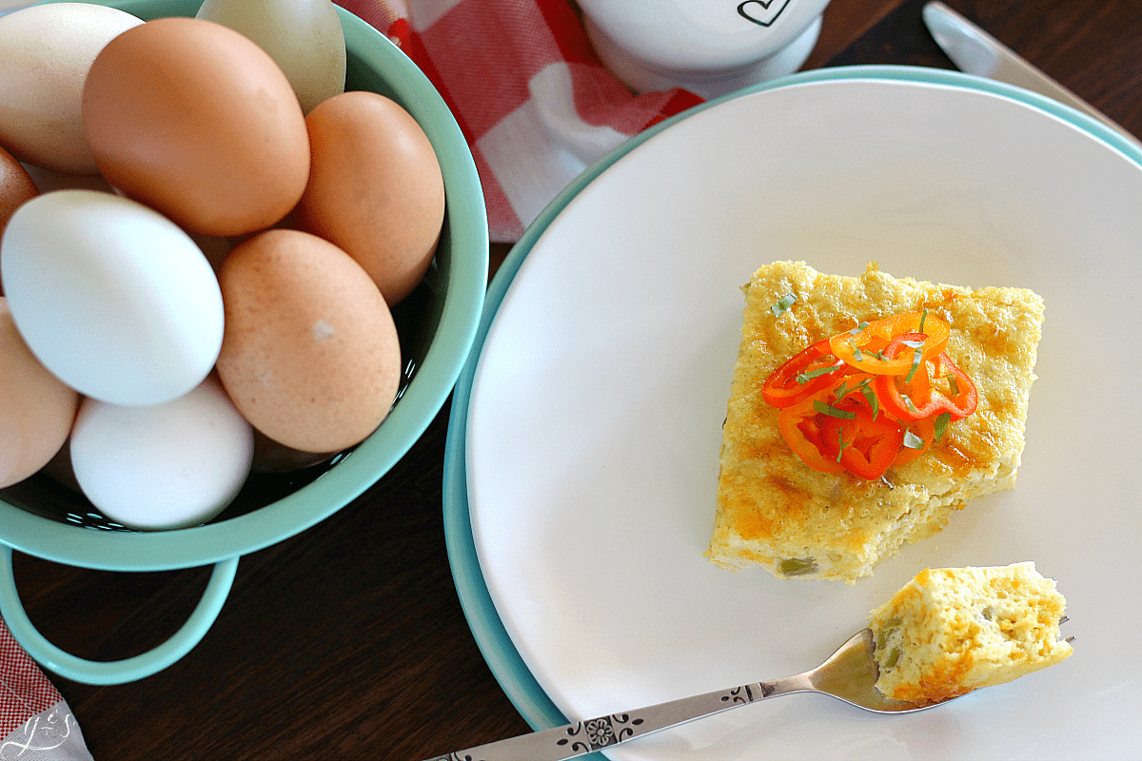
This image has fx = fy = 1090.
The distance from the brown egg near (196, 126) to the white egg near (162, 458) is 8.3 cm.
In reality, the brown egg near (196, 126) is 4.7 cm wide.
The white egg near (162, 458) appears at a camera distance of 27.8 cm.
